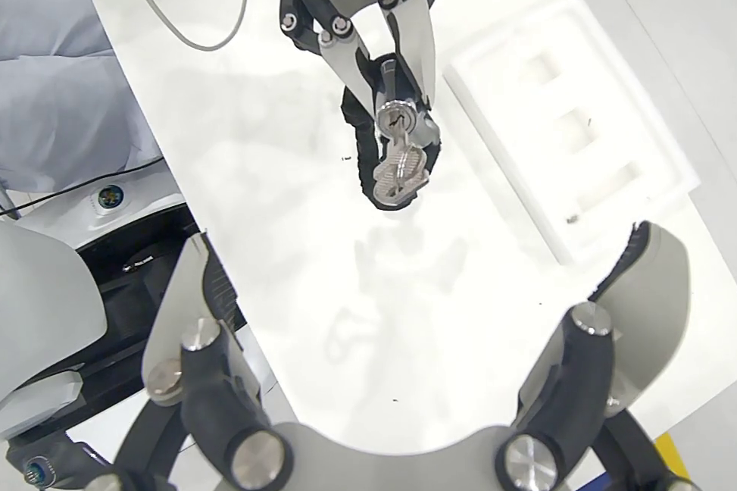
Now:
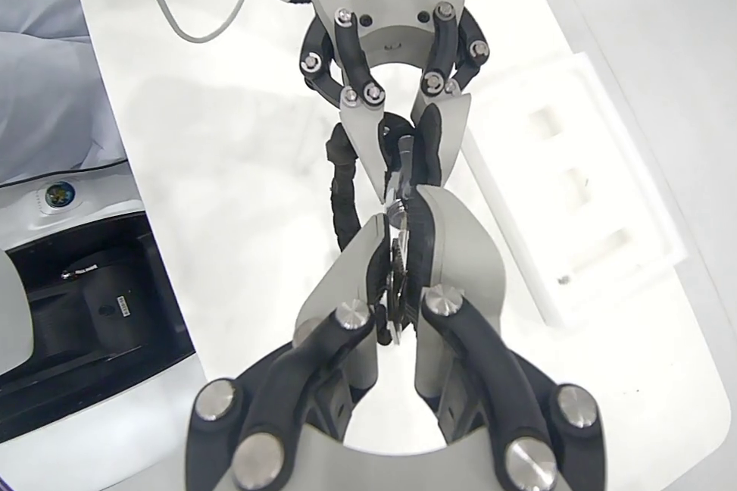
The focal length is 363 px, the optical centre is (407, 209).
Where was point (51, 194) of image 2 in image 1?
[103, 197]
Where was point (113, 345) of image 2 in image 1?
hidden
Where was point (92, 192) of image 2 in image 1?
[137, 191]
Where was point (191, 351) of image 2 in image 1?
[243, 322]
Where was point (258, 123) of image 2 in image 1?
[270, 105]
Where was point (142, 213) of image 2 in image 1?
[184, 205]
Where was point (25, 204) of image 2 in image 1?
[82, 208]
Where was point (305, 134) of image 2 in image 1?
[318, 110]
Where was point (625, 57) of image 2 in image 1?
out of view
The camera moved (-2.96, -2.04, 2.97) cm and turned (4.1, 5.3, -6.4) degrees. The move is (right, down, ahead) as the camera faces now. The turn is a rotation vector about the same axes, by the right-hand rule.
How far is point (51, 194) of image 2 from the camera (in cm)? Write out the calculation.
Same point in image 1: (103, 197)
Lens distortion: too large to triangulate
Depth ≈ 60.4 cm
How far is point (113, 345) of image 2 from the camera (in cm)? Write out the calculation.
Same point in image 1: hidden, so can't triangulate
Depth ≈ 66.8 cm
